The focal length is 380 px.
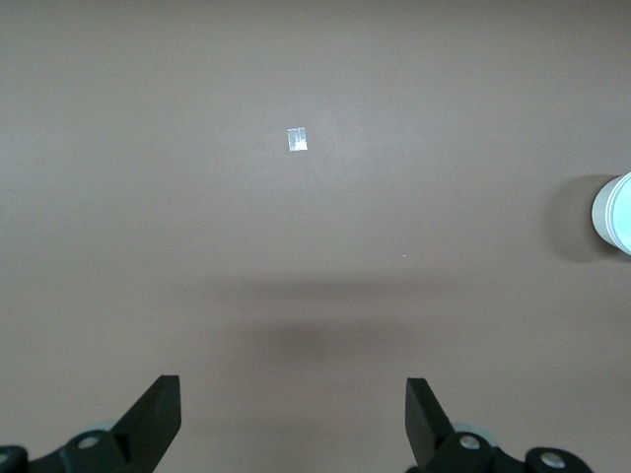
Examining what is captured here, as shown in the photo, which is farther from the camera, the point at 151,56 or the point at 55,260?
the point at 55,260

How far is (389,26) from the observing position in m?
0.502

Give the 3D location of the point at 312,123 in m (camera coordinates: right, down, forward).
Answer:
(-0.009, -0.159, 0.519)

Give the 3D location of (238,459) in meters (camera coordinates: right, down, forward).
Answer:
(-0.123, 0.334, 0.579)

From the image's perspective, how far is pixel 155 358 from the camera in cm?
56.5

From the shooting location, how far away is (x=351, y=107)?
51.5cm

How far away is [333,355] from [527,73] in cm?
46.7

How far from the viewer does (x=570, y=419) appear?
0.552 m

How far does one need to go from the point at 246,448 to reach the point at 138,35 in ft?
2.012

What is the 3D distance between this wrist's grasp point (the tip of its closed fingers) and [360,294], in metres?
0.385

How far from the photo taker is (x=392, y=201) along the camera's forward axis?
527 millimetres

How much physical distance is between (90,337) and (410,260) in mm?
485

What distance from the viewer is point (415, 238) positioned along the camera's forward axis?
532 millimetres

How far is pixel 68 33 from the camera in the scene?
51.8 cm

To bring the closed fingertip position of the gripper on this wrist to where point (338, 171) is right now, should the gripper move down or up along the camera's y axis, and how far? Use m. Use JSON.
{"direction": "up", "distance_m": 0.157}

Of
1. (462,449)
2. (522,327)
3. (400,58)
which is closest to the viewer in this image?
(462,449)

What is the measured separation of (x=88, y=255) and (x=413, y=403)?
1.829 ft

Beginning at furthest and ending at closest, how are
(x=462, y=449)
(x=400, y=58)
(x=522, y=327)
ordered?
(x=522, y=327)
(x=400, y=58)
(x=462, y=449)

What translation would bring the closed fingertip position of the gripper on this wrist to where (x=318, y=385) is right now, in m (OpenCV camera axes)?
(0.011, 0.151, 0.396)

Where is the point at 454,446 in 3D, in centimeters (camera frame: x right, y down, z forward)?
(3.7, 5.6, 10.2)

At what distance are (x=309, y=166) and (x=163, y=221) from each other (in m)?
0.222

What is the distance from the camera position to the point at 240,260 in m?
0.544

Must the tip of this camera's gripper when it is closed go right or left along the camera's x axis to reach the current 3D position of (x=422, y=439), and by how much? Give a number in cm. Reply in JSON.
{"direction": "right", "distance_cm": 4.4}

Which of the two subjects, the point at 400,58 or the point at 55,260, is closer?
the point at 400,58

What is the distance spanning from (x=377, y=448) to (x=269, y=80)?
1.814ft

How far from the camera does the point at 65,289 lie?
1.833 ft
